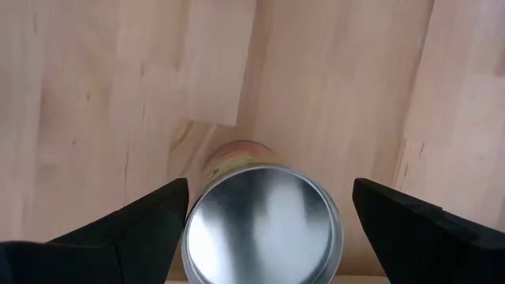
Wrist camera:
Specify the displacement of the fingertips to the silver lid, resolved along the gripper's left-right, up-down and forward-back axes. Use cm. Leave out the unit. Count left and down and forward as positive. (+0.6, +2.1, -0.8)
